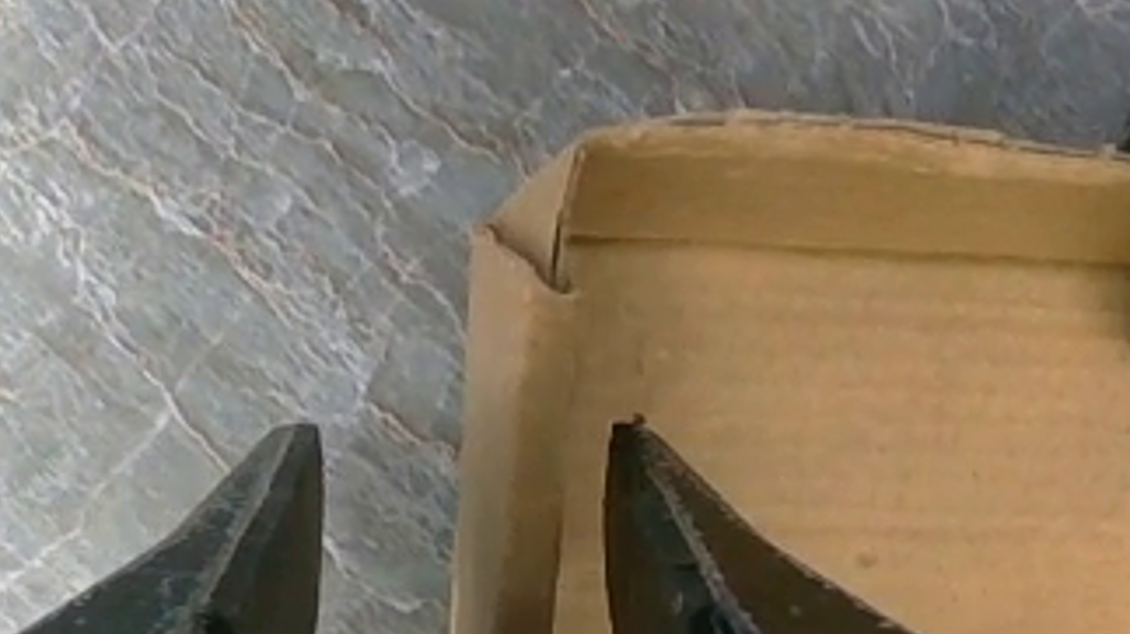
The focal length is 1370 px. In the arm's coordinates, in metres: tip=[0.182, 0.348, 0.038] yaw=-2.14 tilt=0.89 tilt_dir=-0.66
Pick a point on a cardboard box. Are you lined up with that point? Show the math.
Cardboard box: at (886, 327)
Where the gripper would land if lowered vertically: (437, 440)
Gap right in the picture ≈ 0.054 m
Gap up in the picture ≈ 0.013 m
Picture right, in the arm's axes = (cos(yaw), sin(yaw)) = (cos(-2.14), sin(-2.14)) = (-0.539, -0.842)
Picture up, in the arm's axes = (-sin(yaw), cos(yaw)) = (0.842, -0.539)
Move = gap right × picture right + gap up × picture up = 0.054 × (-0.539, -0.842) + 0.013 × (0.842, -0.539) = (-0.018, -0.052) m
New position = tip + move = (0.182, 0.348) + (-0.018, -0.052) = (0.164, 0.296) m
Length of the move = √((-0.018)² + (-0.052)²) = 0.055 m
Lined up (within 0.02 m)? 0.055 ≥ 0.02, so no
